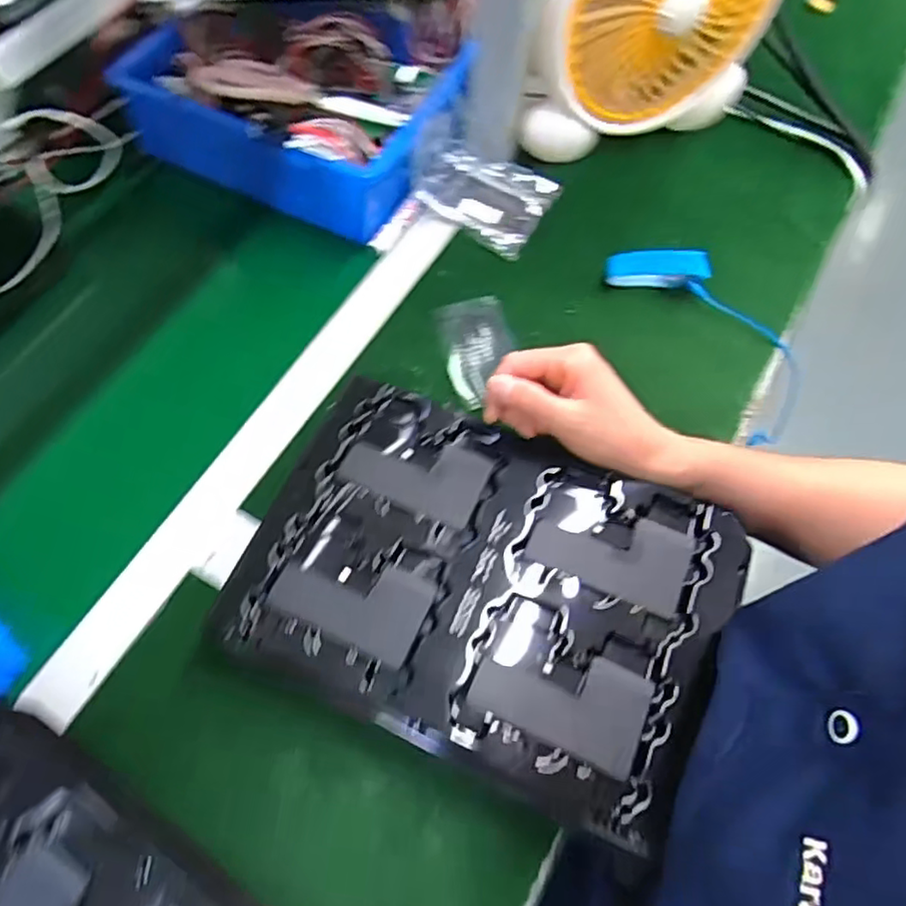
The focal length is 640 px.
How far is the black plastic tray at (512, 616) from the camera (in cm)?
40.1
